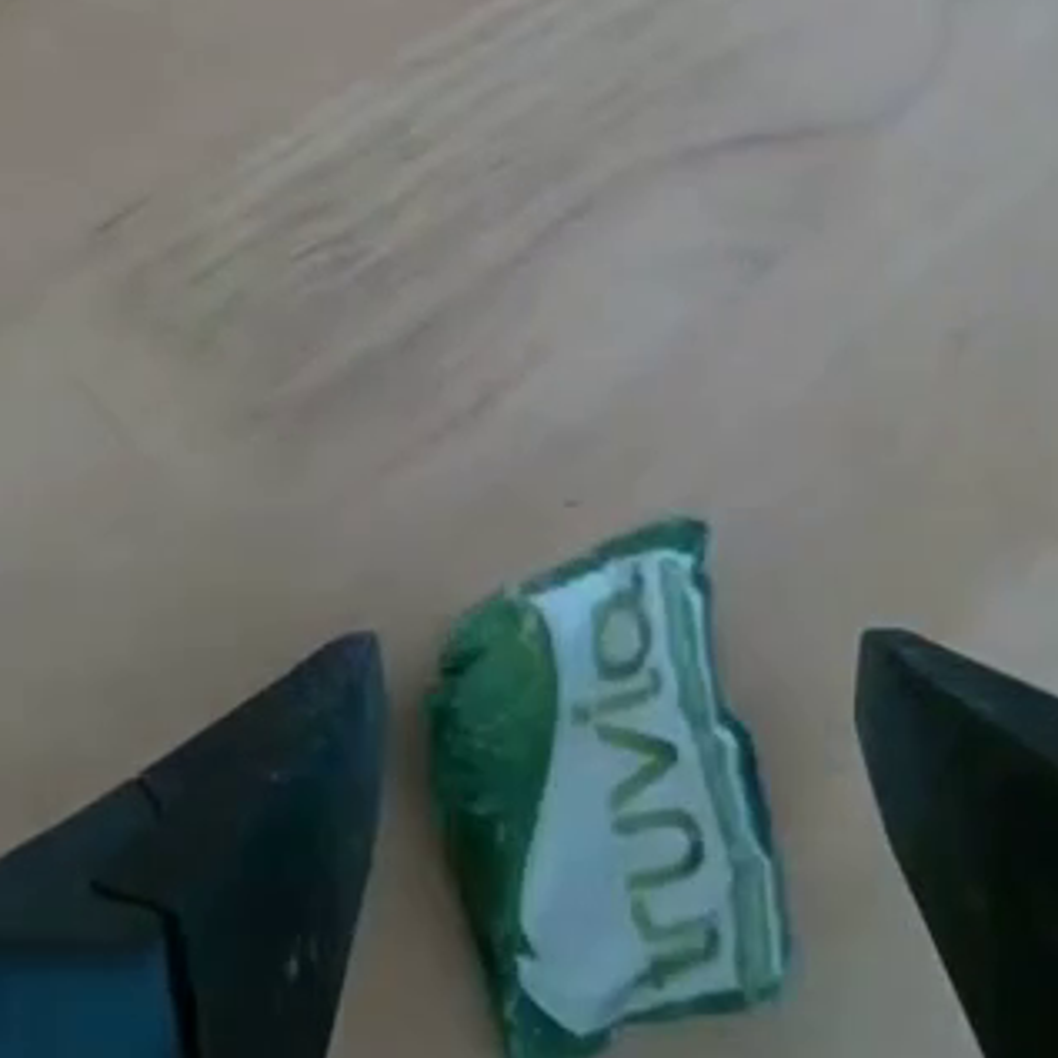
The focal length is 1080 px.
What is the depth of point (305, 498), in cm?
10.6
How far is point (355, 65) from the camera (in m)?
0.115
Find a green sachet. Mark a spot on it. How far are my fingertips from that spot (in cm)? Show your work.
Where the fingertips would meet: pixel (613, 667), depth ~ 11.0 cm
Green sachet: pixel (605, 816), depth ~ 9.8 cm
Ahead = object depth - fingertip depth = 9.8 - 11.0 = -1.2 cm
Right of the fingertips ~ -0.2 cm
Down from the fingertips ~ 1.2 cm
Distance = sqrt(ahead**2 + right**2 + down**2) = sqrt((-1.2)**2 + (-0.2)**2 + 1.2**2) = 1.7 cm
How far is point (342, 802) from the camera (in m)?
0.089
